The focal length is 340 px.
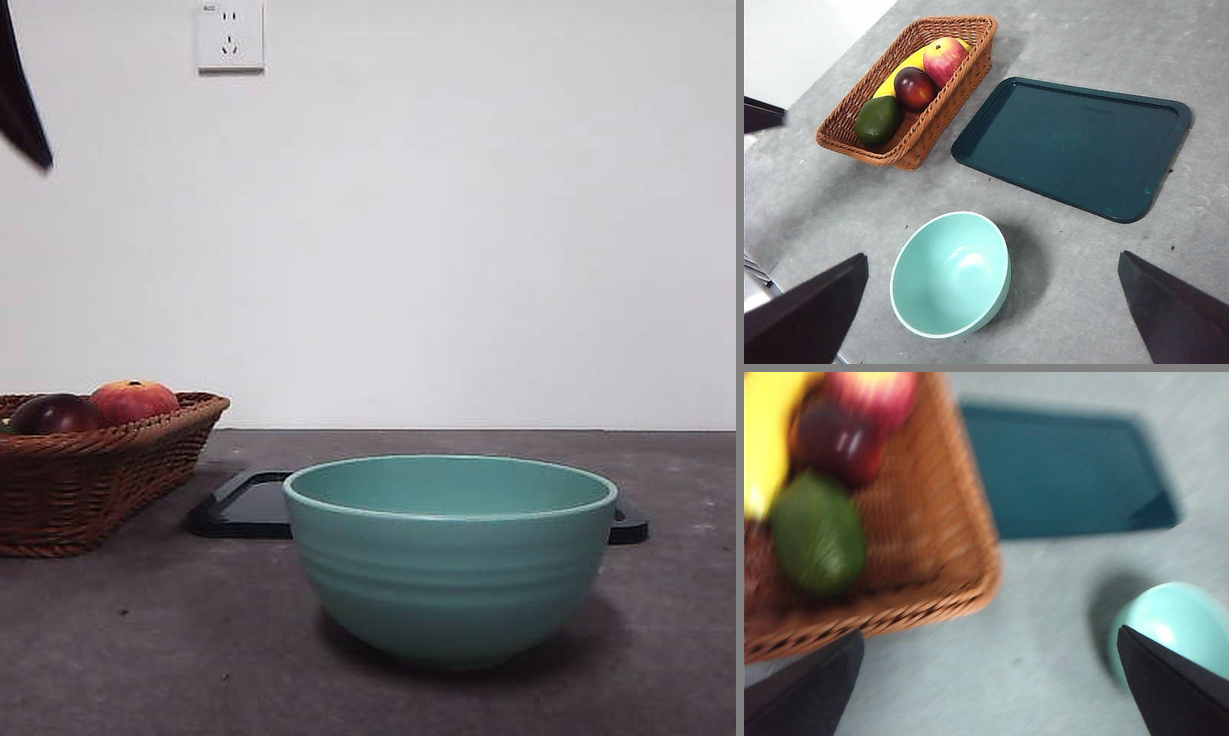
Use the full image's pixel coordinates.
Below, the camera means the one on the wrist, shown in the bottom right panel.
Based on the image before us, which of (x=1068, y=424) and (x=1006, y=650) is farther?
(x=1068, y=424)

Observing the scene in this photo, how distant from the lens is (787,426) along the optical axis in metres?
0.254

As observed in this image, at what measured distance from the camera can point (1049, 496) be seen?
0.368 metres

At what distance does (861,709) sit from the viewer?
0.809 feet

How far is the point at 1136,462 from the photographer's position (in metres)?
0.434

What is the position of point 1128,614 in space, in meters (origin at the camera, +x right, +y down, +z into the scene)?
(0.124, 0.055, 0.314)

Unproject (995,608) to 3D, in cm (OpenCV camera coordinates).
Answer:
(0.3, 4.8, 30.7)

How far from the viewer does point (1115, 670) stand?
321 mm

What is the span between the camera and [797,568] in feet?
0.733

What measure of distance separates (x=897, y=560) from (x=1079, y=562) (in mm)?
182

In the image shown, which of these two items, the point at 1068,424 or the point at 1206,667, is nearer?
the point at 1206,667

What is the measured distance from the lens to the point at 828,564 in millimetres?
225

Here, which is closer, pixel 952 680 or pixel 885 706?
pixel 885 706

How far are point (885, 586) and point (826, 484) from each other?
0.087m

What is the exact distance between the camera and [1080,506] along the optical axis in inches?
14.85

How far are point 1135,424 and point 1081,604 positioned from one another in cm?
27.7

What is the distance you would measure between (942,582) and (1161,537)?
0.275 m
